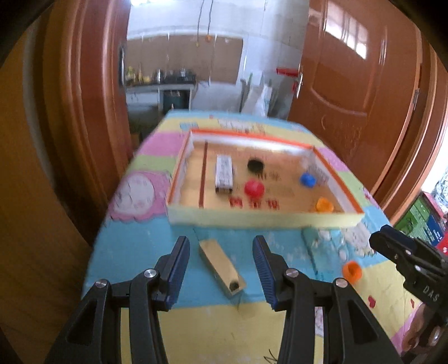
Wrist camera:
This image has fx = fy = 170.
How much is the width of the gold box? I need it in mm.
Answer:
20
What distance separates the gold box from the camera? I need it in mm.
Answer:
148
